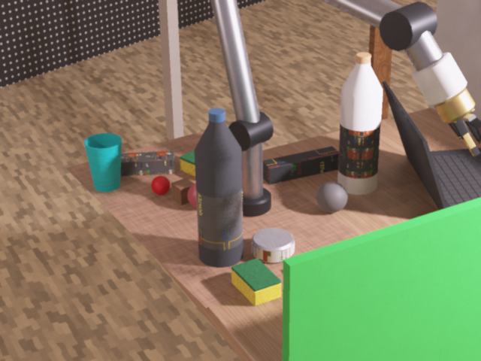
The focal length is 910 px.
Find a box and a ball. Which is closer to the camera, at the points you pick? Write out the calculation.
Box: at (147, 163), depth: about 211.0 cm
Ball: at (331, 197), depth: about 191.4 cm
Compare the depths: 191.4 < 211.0
Closer to the camera: ball
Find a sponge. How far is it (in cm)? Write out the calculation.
Location: (256, 281)
Edges: (239, 264), (273, 298)
Span in pixels = sqrt((273 - 239)^2 + (298 - 264)^2) = 48 px
True span: about 9.4 cm
Distance from the camera = focal length * true span / span in pixels = 910 * 9.4 / 48 = 178.2 cm
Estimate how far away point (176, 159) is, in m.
2.192
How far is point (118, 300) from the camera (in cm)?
306.0
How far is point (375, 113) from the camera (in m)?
1.942
